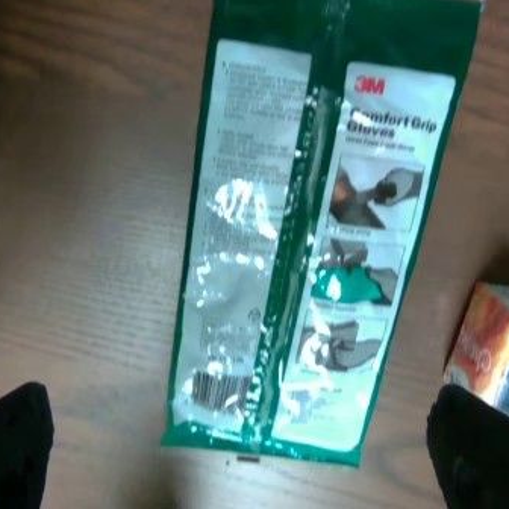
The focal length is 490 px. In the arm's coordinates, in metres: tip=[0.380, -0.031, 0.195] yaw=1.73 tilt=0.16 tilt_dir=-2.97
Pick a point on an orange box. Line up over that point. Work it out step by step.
Orange box: at (508, 329)
Where the gripper would land: (236, 197)
Error right in the picture ≈ 0.145 m
Error up in the picture ≈ -0.062 m
Picture right, in the arm's axes = (cos(yaw), sin(yaw)) = (cos(1.73), sin(1.73)) = (-0.159, 0.987)
Picture up, in the arm's axes = (-sin(yaw), cos(yaw)) = (-0.987, -0.159)
Move = error right × picture right + error up × picture up = 0.145 × (-0.159, 0.987) + (-0.062) × (-0.987, -0.159) = (0.038, 0.153) m
Goal = tip + move = (0.380, -0.031) + (0.038, 0.153) = (0.418, 0.122) m
Distance to move = √(0.038² + 0.153²) = 0.158 m
Lined up to begin with (within 0.02 m)? 0.158 ≥ 0.02, so no
